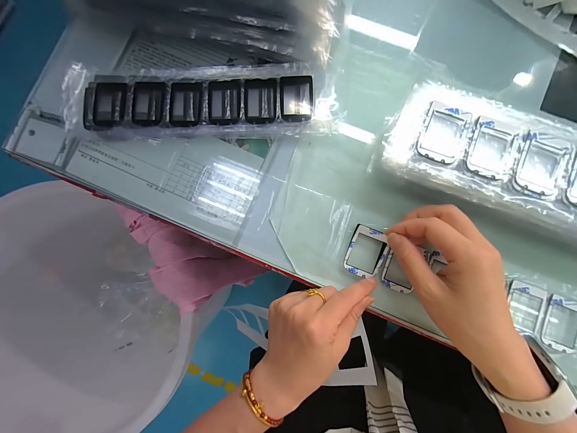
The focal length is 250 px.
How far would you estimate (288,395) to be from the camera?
0.730ft

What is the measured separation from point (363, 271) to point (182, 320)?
1.148 ft

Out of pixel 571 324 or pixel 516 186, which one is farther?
pixel 571 324

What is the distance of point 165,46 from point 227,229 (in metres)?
0.240

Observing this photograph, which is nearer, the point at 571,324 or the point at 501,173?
the point at 501,173

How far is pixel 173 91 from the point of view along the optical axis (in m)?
0.282

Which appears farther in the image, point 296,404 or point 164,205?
point 164,205

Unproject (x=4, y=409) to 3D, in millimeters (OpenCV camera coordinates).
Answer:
(-583, 396, 509)

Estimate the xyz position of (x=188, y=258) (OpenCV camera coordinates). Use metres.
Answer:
(-0.186, 0.078, 0.462)

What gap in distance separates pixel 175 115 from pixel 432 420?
0.521 m

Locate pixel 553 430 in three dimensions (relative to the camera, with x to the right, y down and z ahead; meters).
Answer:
(0.195, 0.157, 0.182)

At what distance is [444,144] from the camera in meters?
0.214

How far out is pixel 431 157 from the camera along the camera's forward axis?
0.212m

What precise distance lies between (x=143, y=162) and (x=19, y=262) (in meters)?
0.532

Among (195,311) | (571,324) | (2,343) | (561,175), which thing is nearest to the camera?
(561,175)

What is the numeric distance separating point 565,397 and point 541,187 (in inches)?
6.09

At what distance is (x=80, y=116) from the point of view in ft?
0.929

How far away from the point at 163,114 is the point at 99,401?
0.767 metres

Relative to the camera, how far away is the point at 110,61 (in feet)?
0.987

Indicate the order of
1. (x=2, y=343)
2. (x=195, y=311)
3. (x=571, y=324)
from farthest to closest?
(x=2, y=343), (x=195, y=311), (x=571, y=324)

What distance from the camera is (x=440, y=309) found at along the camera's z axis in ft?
0.634

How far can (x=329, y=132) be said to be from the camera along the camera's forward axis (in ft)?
0.909

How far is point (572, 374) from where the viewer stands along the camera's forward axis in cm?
24.5
